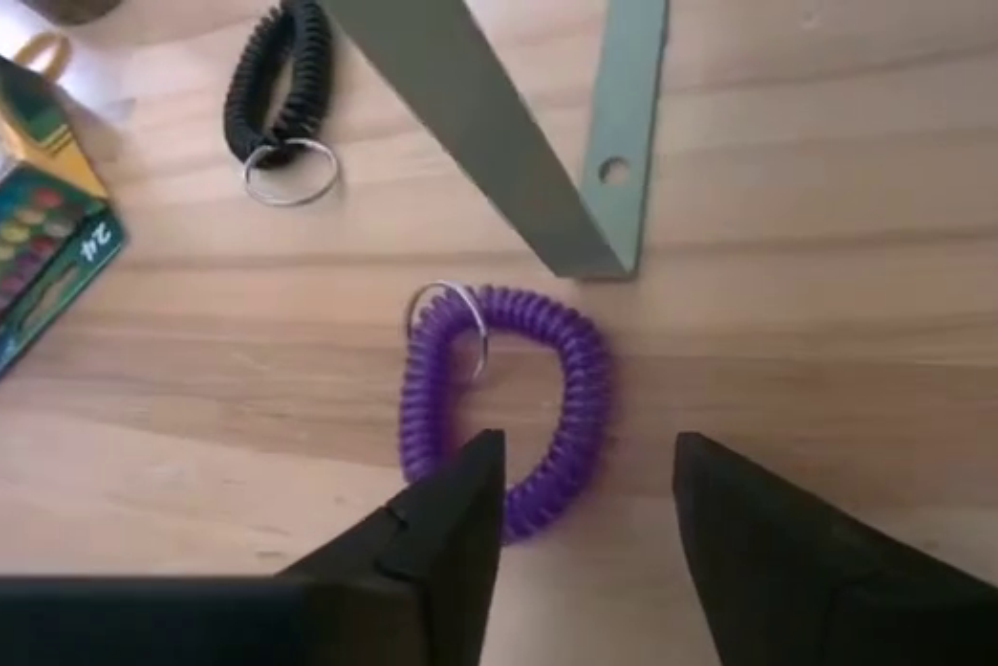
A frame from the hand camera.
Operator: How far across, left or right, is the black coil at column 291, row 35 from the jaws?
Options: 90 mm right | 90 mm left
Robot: 90 mm left
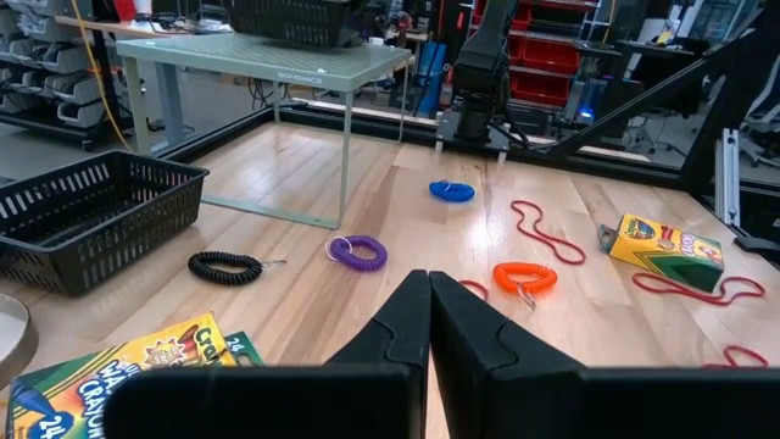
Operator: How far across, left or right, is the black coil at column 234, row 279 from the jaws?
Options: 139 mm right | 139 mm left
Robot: 139 mm left
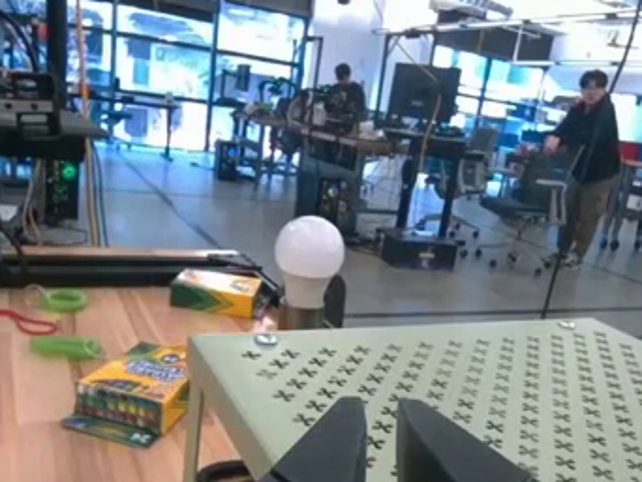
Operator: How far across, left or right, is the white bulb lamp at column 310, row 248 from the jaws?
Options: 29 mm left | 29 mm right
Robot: 29 mm left
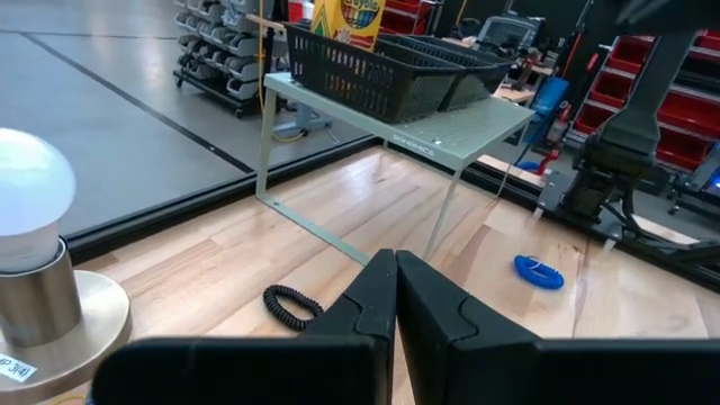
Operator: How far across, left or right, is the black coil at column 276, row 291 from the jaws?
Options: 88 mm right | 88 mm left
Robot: 88 mm left
